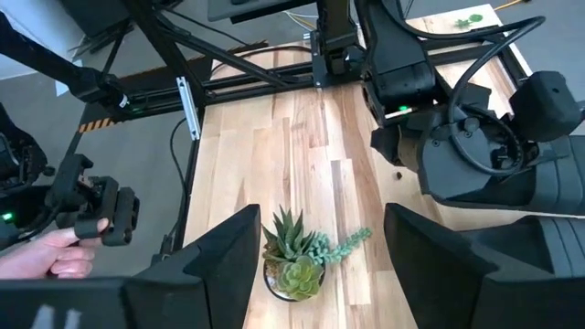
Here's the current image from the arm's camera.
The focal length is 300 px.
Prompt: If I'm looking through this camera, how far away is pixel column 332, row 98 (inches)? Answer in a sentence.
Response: Pixel column 332, row 98 has a depth from the camera of 28.3 in.

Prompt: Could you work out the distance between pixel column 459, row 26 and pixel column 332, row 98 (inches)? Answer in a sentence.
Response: The direct distance between pixel column 459, row 26 and pixel column 332, row 98 works out to 14.9 in.

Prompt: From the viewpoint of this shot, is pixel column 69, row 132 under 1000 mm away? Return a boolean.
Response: false

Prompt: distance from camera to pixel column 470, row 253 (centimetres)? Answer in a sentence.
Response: Pixel column 470, row 253 lies at roughly 6.8 cm from the camera.

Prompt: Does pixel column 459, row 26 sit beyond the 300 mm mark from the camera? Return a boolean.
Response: true

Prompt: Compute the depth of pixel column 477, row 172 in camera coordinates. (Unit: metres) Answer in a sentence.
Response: From the viewpoint of this photo, pixel column 477, row 172 is 0.252 m away.

